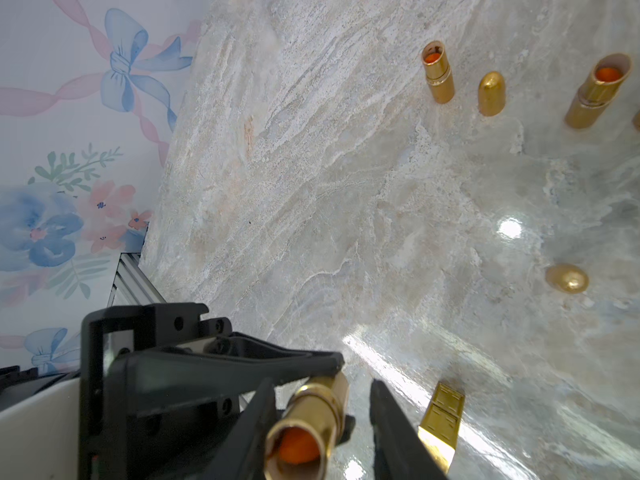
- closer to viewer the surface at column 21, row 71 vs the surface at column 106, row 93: The surface at column 21, row 71
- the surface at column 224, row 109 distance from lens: 42 centimetres
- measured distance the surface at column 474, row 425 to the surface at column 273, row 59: 44 centimetres
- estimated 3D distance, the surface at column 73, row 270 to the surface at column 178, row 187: 27 centimetres
